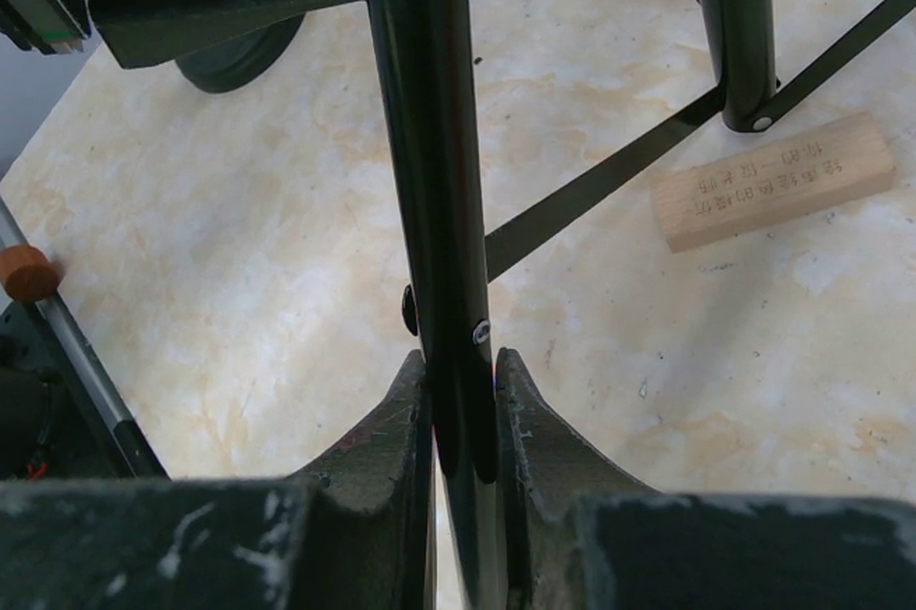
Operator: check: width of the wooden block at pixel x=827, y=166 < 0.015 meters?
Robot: no
